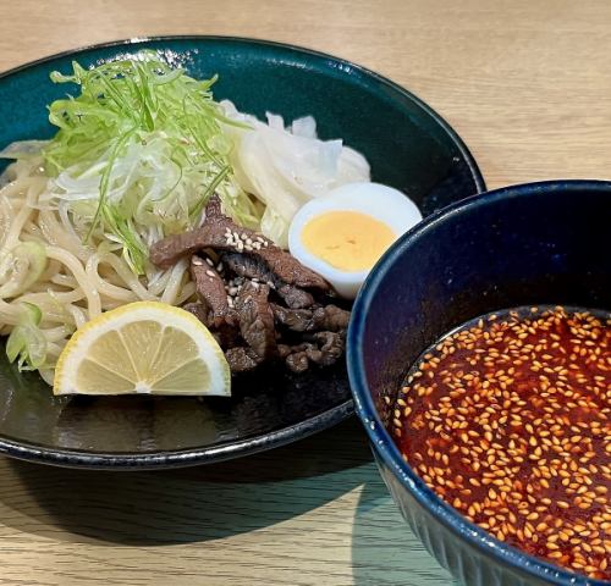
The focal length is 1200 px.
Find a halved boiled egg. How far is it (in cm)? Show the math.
Position in the image: (350, 232)
Edge pixels: (300, 261), (408, 198)
Size in pixels = sqrt((408 - 300)^2 + (261 - 198)^2) = 125 px
Actual size: about 4.8 cm
Depth = focal length * actual size / size in pixels = 1200 * 4.8 / 125 = 46.1 cm
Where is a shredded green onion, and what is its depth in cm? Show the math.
Position in the image: (143, 151)
Edge pixels: (60, 73), (246, 225)
Size in pixels = sqrt((246 - 60)^2 + (225 - 73)^2) = 240 px
Actual size: about 9.1 cm
Depth = focal length * actual size / size in pixels = 1200 * 9.1 / 240 = 45.5 cm
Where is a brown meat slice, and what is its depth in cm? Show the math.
Position in the image: (235, 242)
Edge pixels: (157, 242), (328, 283)
Size in pixels = sqrt((328 - 157)^2 + (283 - 242)^2) = 176 px
Actual size: about 6.5 cm
Depth = focal length * actual size / size in pixels = 1200 * 6.5 / 176 = 44.3 cm
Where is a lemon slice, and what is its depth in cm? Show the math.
Position in the image: (143, 354)
Edge pixels: (60, 355), (223, 354)
Size in pixels = sqrt((223 - 60)^2 + (355 - 354)^2) = 163 px
Actual size: about 5.5 cm
Depth = focal length * actual size / size in pixels = 1200 * 5.5 / 163 = 40.5 cm
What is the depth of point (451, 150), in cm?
47.1
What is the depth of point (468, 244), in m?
0.368
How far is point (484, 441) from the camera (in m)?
0.345
